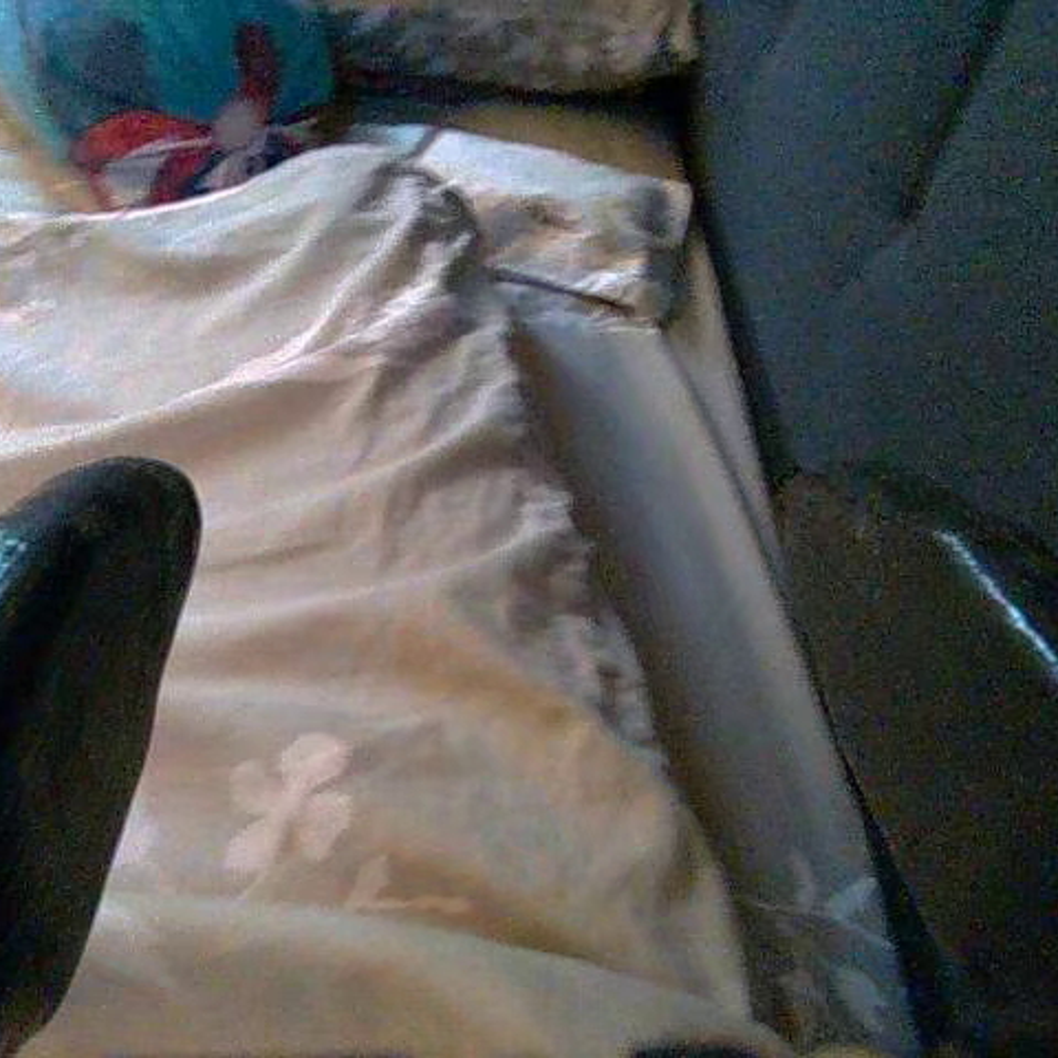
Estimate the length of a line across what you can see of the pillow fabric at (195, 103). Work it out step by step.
True size ≈ 23.4 cm
Edges: (12, 103), (325, 103)
Size in pixels = 325 - 12 = 313 px
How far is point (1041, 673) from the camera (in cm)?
6.3
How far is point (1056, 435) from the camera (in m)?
0.262
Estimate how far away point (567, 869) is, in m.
0.225
